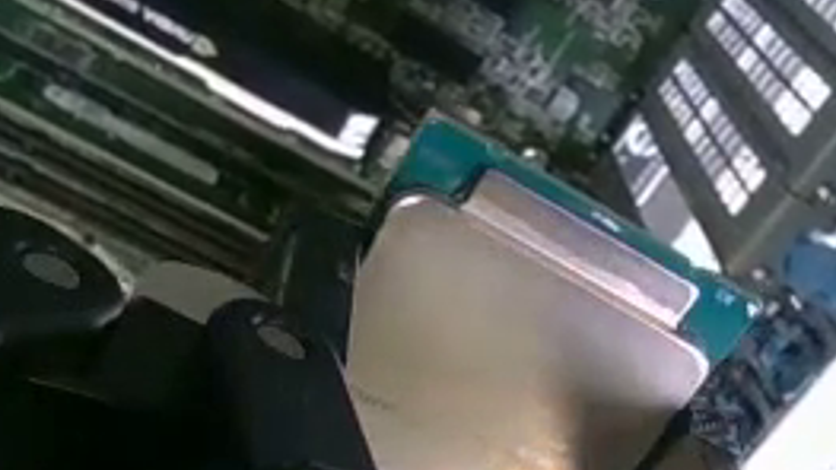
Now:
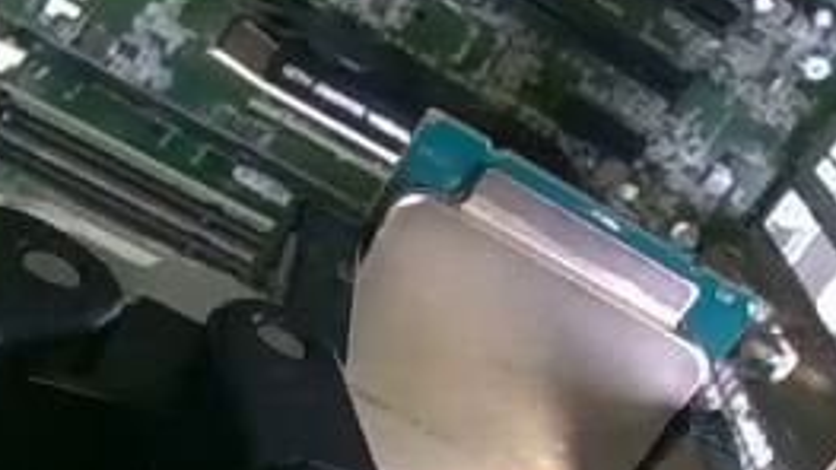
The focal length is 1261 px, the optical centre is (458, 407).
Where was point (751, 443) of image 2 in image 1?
hidden
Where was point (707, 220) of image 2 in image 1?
[556, 147]
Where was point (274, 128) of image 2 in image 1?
[91, 47]
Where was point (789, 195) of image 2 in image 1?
[637, 119]
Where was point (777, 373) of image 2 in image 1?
hidden
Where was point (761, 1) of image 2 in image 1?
out of view
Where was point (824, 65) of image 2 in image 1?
out of view
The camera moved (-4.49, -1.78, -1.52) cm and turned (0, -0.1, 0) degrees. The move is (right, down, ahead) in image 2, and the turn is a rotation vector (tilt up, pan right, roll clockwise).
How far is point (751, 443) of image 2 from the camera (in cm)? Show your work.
In image 1: hidden, so can't triangulate
Depth ≈ 31.7 cm
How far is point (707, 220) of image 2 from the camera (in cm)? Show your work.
In image 1: (556, 147)
Lens distortion: small
Corrected for the turn = (556, 147) rotated by (0, 0.1, 0) degrees = (558, 147)
Disparity in x = 558 − 707 = -149 px
Pixels from centre = 558 − 458 = 100 px
Depth = (focal length × move right − pixels from centre × move ahead) / disparity = (1261 × (-4.49) − 100 × (-1.52)) / (-149) = (-5661.89 − (-152)) / (-149) = -5509.89 / (-149) = 37.0 cm
